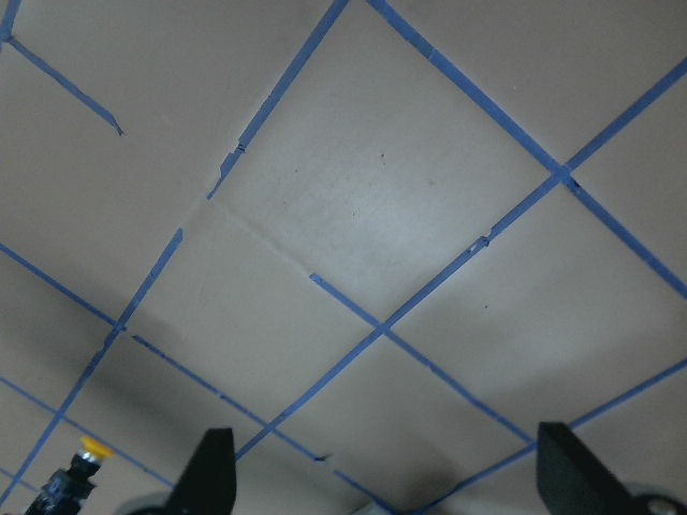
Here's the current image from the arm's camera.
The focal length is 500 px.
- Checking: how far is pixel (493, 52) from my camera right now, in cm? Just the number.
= 40.5
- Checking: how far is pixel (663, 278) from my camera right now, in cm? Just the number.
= 47.5
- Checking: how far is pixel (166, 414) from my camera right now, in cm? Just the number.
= 70.5
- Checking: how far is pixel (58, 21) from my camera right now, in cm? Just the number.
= 45.5
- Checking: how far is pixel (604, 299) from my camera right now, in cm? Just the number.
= 49.8
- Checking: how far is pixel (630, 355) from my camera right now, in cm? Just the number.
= 52.5
